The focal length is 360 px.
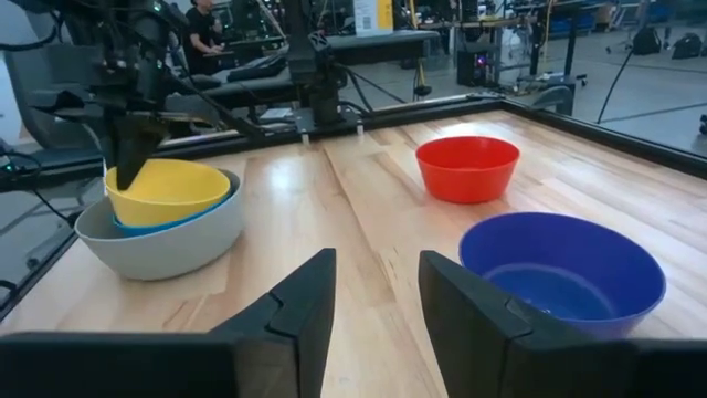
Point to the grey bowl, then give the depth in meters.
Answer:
(166,243), 0.313 meters

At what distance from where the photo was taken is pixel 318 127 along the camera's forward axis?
2.356 ft

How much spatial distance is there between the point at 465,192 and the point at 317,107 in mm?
391

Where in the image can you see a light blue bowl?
[189,217]

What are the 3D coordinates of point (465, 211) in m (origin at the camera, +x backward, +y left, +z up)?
(-0.414, -0.133, -0.012)

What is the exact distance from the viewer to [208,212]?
0.339 metres

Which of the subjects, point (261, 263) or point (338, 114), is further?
point (338, 114)

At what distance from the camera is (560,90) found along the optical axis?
2.287 ft

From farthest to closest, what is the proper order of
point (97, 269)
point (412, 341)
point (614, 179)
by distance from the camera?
point (614, 179)
point (97, 269)
point (412, 341)

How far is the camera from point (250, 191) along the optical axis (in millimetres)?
529

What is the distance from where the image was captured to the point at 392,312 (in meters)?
0.285

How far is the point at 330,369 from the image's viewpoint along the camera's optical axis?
0.800 ft

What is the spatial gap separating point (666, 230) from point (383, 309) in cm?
29.1

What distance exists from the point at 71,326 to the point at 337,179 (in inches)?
13.67

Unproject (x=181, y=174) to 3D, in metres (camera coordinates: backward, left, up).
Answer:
(-0.414, 0.195, 0.031)

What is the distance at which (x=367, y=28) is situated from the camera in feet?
3.590

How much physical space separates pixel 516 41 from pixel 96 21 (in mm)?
4988

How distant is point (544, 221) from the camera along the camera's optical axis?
0.299 meters

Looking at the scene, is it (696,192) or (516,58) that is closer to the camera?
(696,192)
